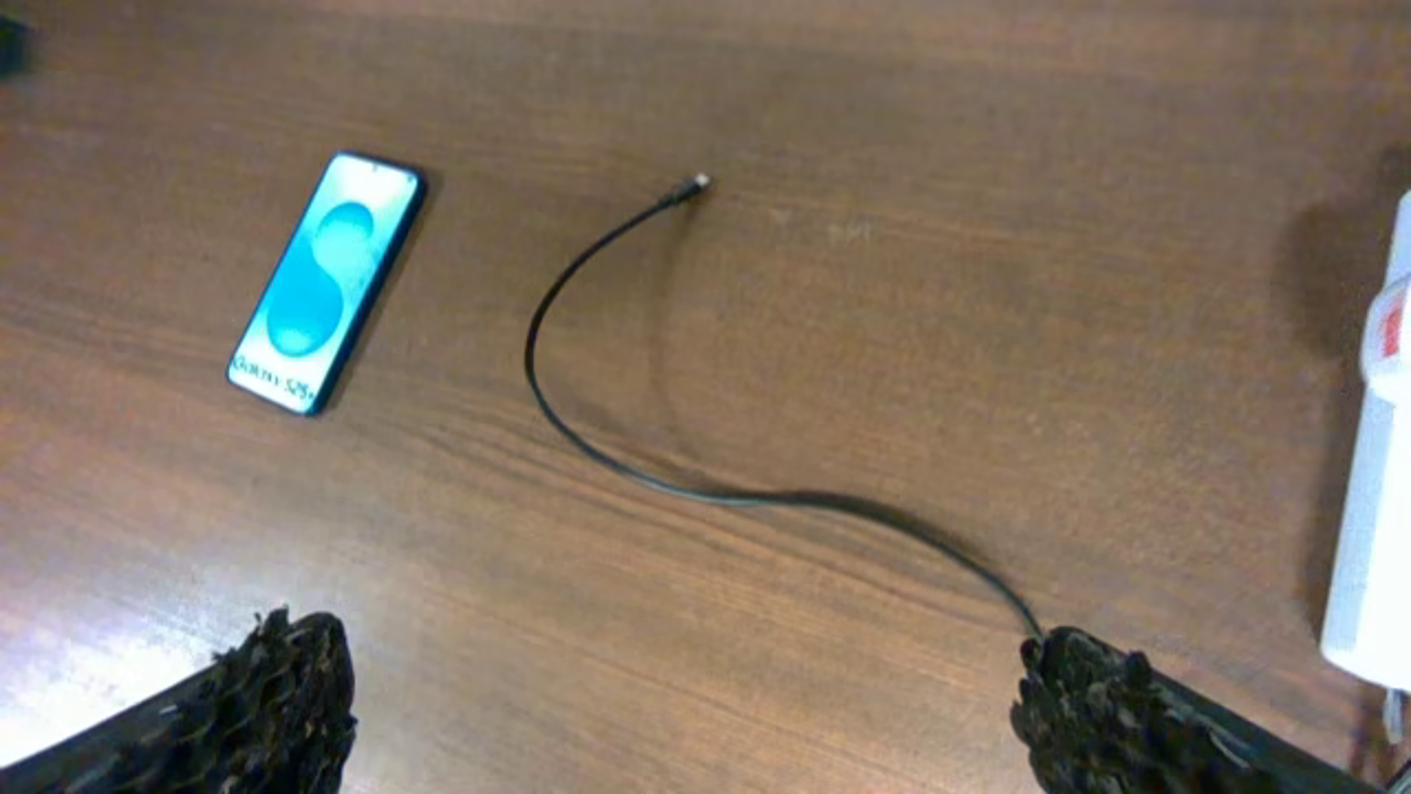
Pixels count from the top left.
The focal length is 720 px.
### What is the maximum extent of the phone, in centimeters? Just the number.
16

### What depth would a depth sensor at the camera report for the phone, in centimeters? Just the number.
43

